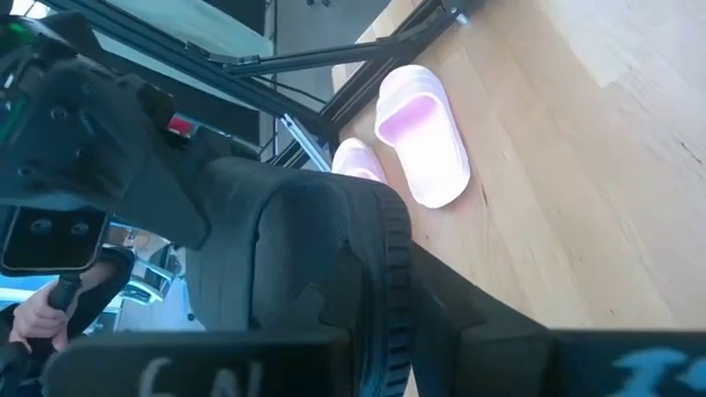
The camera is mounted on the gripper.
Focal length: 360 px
camera depth of the slide at (432, 152): 0.47 m
depth separation pixel (493, 248) to pixel (242, 90): 0.20 m
